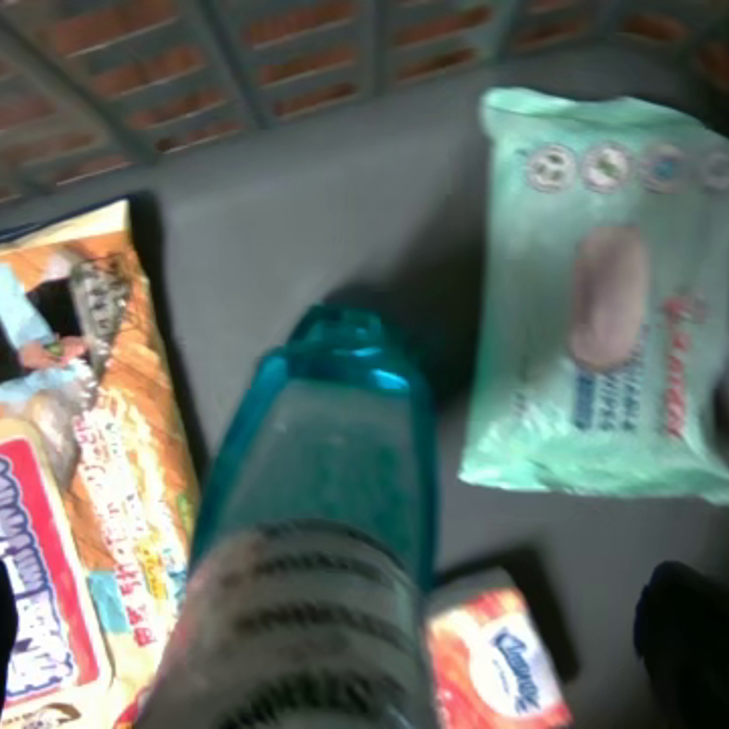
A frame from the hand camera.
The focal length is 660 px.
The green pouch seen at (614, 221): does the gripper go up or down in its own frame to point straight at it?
up
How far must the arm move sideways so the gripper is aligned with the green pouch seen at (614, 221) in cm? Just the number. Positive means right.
8.5
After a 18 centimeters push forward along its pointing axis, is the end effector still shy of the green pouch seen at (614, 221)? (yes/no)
No
